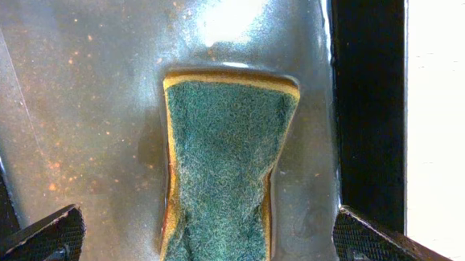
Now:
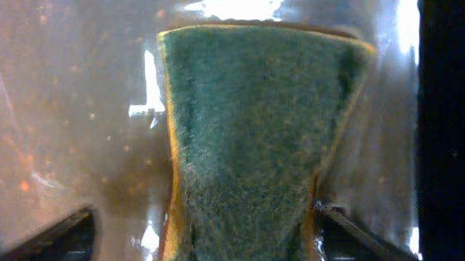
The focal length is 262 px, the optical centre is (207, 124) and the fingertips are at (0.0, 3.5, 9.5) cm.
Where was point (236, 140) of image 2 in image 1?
[215, 152]
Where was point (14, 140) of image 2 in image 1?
[44, 152]
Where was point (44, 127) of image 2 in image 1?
[69, 141]
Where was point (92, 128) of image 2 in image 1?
[107, 141]
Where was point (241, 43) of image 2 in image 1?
[216, 94]
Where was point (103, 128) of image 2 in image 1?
[115, 141]
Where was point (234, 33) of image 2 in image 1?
[212, 87]
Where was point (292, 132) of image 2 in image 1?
[249, 148]
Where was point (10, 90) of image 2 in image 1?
[41, 113]
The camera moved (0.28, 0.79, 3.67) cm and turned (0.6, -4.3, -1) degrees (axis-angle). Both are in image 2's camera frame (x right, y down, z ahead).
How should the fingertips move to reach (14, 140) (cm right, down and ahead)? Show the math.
Same point in image 1: (44, 152)
Lens distortion: small
Corrected for the turn = (44, 152) rotated by (-0.6, 4.3, 1) degrees = (69, 151)
Parallax in x = 69 - 14 = 55 px
Pixels from centre = 69 - 207 = -138 px
Depth = (focal length * move right - pixels from centre * move ahead) / parallax = (262 * 0.28 - (-138) * 3.67) / 55 = (73.36 - (-506.46)) / 55 = 579.82 / 55 = 10.5 cm
Right of the camera ≈ -7.9 cm
Down from the camera ≈ 0.6 cm
From the fingertips = (right, down, depth) - fingertips = (-7.9, 0.6, 10.5) - (0.0, 3.5, 9.5) = (-7.9, -2.9, 1.0) cm
Between the fingers? no
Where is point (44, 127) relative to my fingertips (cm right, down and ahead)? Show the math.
Same point in image 1: (69, 141)
Lens distortion: small
Corrected for the turn = (69, 141) rotated by (-0.6, 4.3, 1) degrees = (93, 141)
Parallax in x = 93 - 44 = 49 px
Pixels from centre = 93 - 207 = -114 px
Depth = (focal length * move right - pixels from centre * move ahead) / parallax = (262 * 0.28 - (-114) * 3.67) / 49 = (73.36 - (-418.38)) / 49 = 491.74 / 49 = 10.0 cm
Right of the camera = (x - centre x) * depth / focal length = (44 - 207) * 10.0 / 262 = -6.2 cm
Down from the camera = (y - centre y) * depth / focal length = (127 - 124) * 10.0 / 262 = 0.1 cm
From the fingertips = (right, down, depth) - fingertips = (-6.2, 0.1, 10.0) - (0.0, 3.5, 9.5) = (-6.2, -3.4, 0.5) cm
Between the fingers? no
